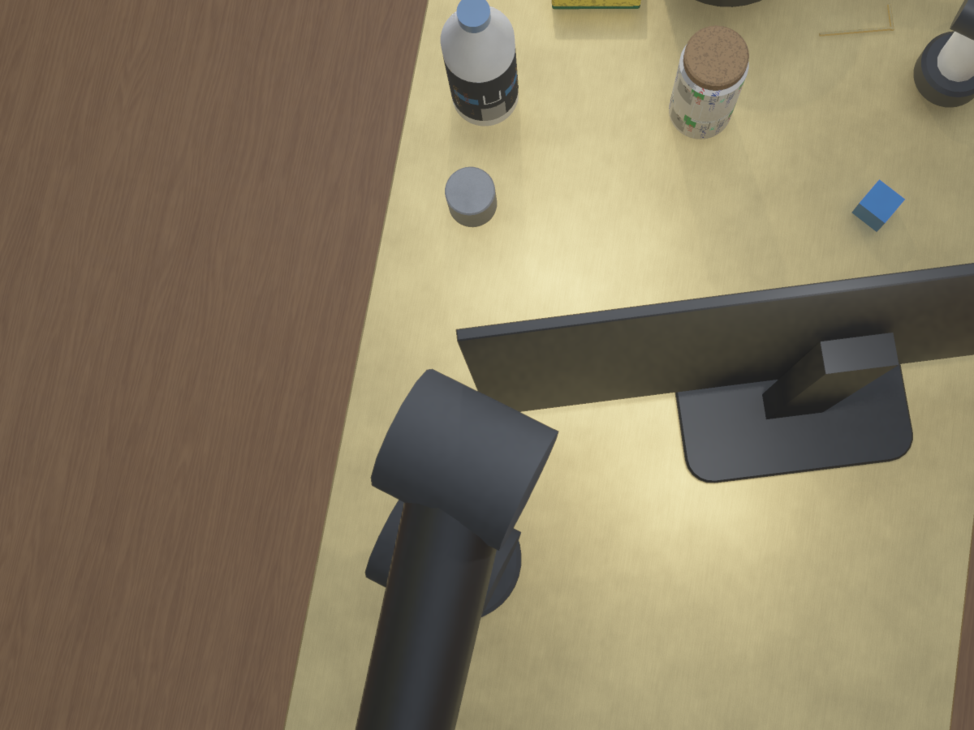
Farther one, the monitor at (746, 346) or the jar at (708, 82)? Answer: the jar
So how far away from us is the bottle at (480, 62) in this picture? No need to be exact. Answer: approx. 114cm
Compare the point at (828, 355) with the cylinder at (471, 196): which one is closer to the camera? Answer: the point at (828, 355)
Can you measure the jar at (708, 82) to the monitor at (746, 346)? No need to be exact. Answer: approx. 31cm
